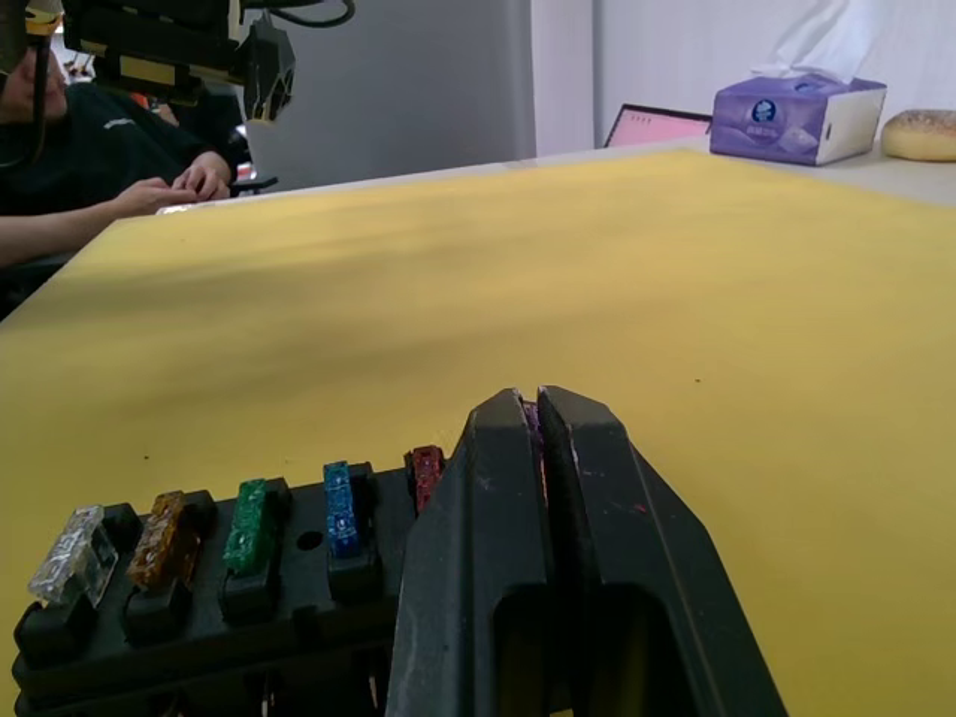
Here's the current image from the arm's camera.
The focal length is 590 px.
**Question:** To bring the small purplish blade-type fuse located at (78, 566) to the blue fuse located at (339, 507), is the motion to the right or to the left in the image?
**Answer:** Right.

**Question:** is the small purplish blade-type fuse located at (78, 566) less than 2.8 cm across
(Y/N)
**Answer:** Y.

